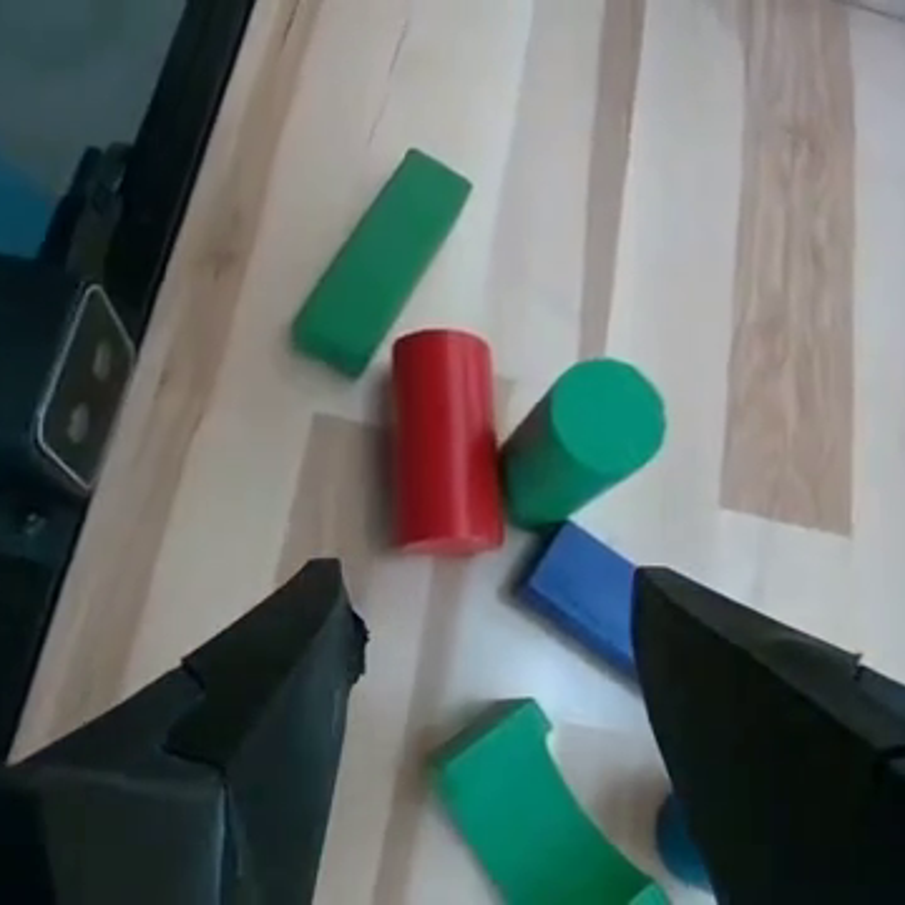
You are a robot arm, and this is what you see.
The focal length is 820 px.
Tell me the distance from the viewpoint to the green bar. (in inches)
9.8 inches
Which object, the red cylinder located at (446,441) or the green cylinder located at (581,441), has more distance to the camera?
The red cylinder
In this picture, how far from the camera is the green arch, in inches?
8.4 inches
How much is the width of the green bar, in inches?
1.0 inches
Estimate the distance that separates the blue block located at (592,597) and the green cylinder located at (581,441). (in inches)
2.2 inches
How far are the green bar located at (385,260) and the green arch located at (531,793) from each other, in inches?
6.2 inches
